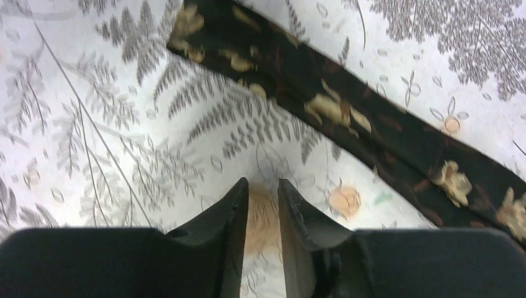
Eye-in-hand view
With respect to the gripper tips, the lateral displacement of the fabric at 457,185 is 4.3 inches right.
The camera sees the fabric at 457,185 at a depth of 5.8 inches.
